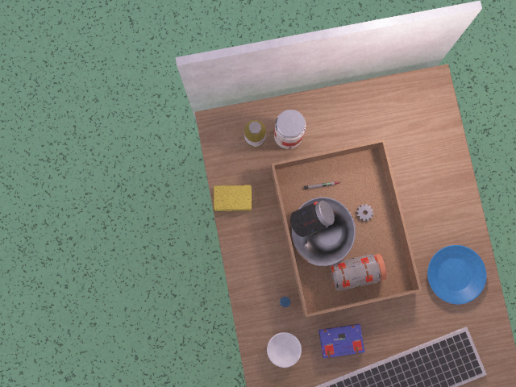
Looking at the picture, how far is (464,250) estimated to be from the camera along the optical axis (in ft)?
6.401

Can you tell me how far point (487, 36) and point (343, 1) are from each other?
57.5 centimetres

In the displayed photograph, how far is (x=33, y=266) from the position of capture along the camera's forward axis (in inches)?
109.07

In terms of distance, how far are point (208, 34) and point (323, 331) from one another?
1430 mm

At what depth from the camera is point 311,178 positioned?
78.41 inches

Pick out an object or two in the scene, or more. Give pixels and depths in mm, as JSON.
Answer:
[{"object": "sponge", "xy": [232, 197], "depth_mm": 1947}]

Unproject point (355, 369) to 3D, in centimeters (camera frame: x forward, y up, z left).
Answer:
(192.6, -45.4, -25.0)

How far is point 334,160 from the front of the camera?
199.9cm

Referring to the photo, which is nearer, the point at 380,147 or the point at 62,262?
the point at 380,147

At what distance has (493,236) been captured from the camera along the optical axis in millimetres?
2790

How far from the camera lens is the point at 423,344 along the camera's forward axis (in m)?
1.922

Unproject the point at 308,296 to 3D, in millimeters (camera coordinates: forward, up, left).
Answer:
(1949, -268, -131)

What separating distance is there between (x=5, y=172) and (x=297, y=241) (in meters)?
1.380

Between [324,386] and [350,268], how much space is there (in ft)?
1.021

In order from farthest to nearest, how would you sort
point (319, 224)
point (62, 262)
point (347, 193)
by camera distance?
point (62, 262), point (347, 193), point (319, 224)

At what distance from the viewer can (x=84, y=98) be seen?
285.9 cm

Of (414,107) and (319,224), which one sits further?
(414,107)

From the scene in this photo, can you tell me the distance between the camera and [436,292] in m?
1.933
